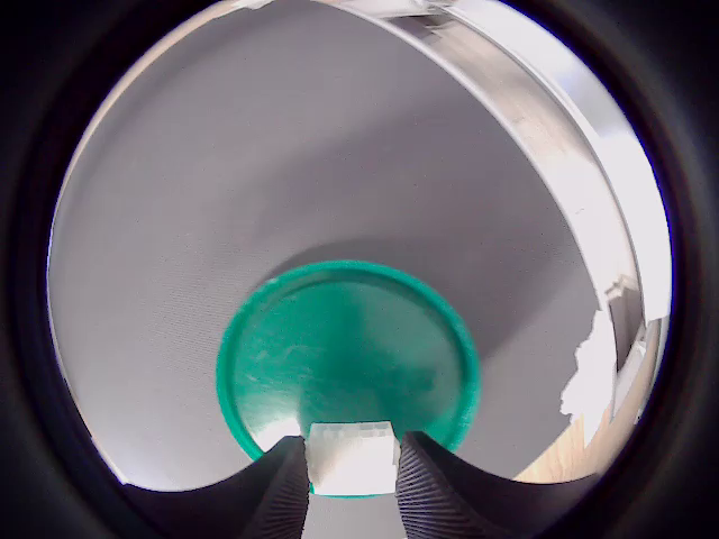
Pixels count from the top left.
Question: Is it the case that the point at (x=282, y=454) lies farther from the camera than the point at (x=187, y=416)? (Y/N)
Answer: N

Question: Give the depth of the point at (x=547, y=414) relative to the camera. Tell me briefly.
Answer: Roughly 97 mm.

Question: How much distance separates the camera from the point at (x=425, y=45)? Answer in a sentence.
Answer: It's about 100 mm away.

